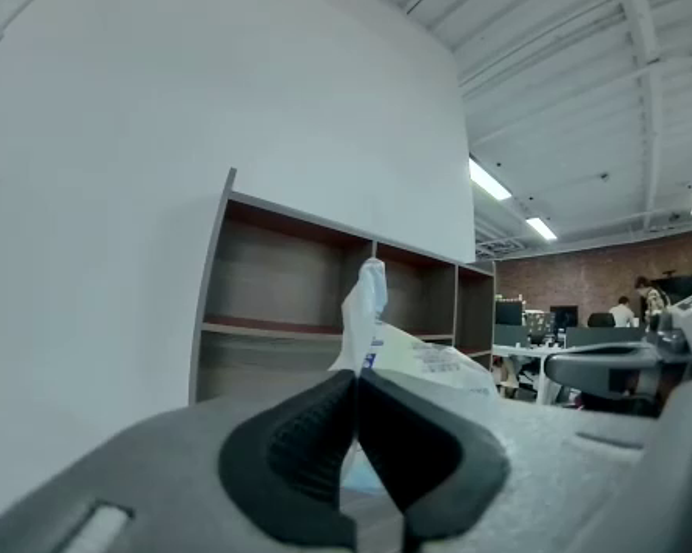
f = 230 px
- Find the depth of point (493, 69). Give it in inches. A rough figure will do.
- approximately 47 inches
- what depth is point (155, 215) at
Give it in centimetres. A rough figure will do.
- approximately 40 centimetres
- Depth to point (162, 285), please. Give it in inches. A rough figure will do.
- approximately 16 inches
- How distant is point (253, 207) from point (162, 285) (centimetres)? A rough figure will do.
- approximately 25 centimetres
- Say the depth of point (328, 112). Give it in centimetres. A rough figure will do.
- approximately 61 centimetres
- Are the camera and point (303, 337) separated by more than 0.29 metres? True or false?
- true
